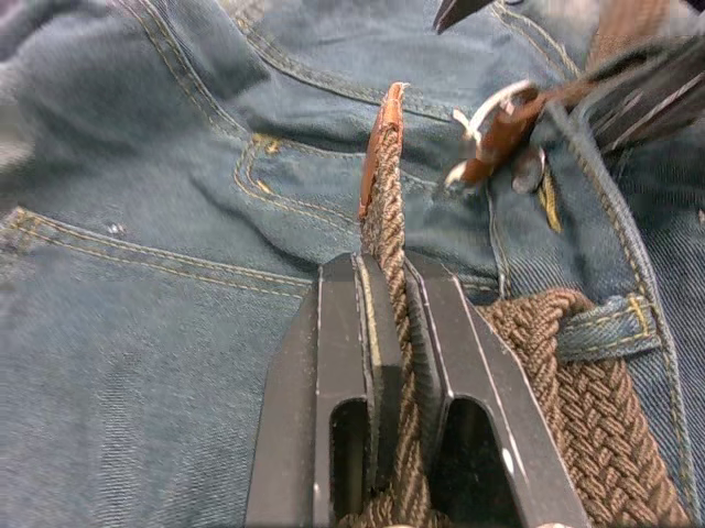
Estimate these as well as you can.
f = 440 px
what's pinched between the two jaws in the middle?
End of a brown braided belt
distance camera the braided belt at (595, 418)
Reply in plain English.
I'd say 79 millimetres.
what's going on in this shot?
A gripper is holding the leather-tipped end of a brown braided belt over a pair of blue jeans, with part of the belt running through a belt loop.
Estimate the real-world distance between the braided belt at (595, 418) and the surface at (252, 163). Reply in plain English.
About 164 millimetres apart.
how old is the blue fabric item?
Can't tell its age from a photo.
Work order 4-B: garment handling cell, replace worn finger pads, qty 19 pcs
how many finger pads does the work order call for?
It calls for 19 pcs.
